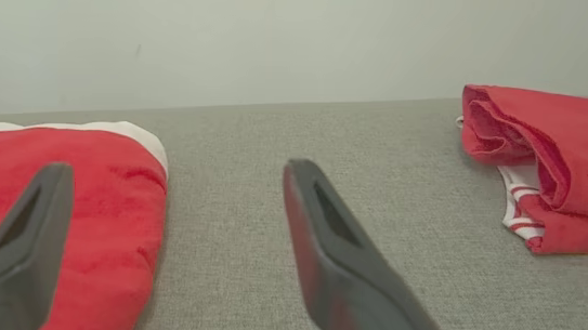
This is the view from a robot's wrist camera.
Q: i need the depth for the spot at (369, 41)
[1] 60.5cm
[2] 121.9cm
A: 1
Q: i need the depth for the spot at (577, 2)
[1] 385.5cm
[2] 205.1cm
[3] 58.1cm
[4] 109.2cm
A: 3
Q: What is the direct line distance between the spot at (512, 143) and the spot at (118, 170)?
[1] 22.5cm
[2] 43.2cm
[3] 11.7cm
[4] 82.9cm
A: 1
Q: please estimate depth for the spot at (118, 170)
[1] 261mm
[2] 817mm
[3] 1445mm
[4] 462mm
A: 1
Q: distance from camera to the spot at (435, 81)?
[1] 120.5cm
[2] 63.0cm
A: 2
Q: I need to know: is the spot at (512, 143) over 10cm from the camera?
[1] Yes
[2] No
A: 1
